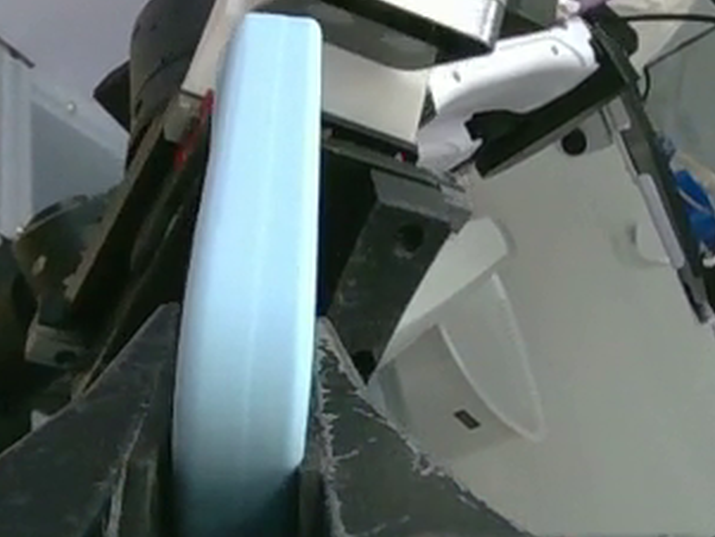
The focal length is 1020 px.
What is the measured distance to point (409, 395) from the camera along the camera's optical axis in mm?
1137

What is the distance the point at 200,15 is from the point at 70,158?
0.512 meters

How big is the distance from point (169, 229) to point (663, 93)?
326.0 centimetres

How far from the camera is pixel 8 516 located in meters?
0.076

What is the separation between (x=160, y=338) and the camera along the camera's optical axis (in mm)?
125

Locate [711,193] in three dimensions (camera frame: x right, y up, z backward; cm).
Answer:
(104.7, 22.8, -308.7)

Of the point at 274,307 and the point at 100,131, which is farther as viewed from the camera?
the point at 100,131

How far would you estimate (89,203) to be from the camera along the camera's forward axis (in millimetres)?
519

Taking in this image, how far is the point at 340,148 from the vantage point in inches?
9.10

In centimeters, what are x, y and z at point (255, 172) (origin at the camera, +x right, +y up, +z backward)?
(-1.1, 1.0, -10.3)

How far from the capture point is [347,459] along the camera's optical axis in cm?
9.2

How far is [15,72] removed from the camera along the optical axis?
76.2cm

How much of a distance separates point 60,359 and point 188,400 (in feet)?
0.617

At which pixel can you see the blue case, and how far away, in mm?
[245,295], 97 mm

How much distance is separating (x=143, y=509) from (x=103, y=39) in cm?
74.5

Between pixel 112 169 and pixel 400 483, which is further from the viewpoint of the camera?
pixel 112 169

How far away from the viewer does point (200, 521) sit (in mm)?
95

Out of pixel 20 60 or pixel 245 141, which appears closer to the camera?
pixel 245 141
